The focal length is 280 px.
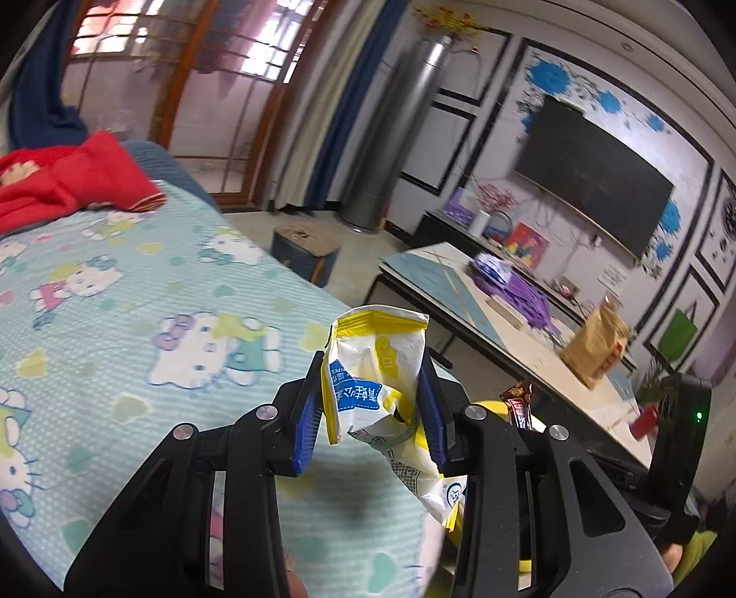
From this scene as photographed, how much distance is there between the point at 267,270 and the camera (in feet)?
1.117

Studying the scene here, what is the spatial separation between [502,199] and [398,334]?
223.7cm

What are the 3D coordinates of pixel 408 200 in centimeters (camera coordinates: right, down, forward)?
(37.2, -84.3, 246.1)

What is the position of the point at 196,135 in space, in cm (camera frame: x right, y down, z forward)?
(-109.2, -100.7, 136.0)

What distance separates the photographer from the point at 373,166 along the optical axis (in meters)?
2.157

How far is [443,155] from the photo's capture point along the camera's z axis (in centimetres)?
216.4

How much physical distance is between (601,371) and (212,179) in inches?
93.78

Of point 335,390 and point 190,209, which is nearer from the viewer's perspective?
point 335,390

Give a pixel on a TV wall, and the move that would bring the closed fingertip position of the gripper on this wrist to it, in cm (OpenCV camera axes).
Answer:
[594, 170], offset (166.6, -93.5, 130.7)

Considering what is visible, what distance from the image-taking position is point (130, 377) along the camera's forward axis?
0.498ft

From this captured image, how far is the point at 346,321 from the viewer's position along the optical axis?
11.3 centimetres

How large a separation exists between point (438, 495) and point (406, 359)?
0.245ft

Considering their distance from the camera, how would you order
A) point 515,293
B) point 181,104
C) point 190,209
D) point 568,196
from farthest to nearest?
point 568,196
point 181,104
point 515,293
point 190,209

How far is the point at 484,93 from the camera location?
5.962 ft

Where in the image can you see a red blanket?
(60,184)

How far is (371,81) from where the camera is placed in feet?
5.708

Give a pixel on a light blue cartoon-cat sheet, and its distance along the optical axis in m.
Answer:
(138,295), 0.215 m

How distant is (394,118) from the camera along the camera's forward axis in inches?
76.85

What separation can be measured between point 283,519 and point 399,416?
107 millimetres

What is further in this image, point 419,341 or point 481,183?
point 481,183
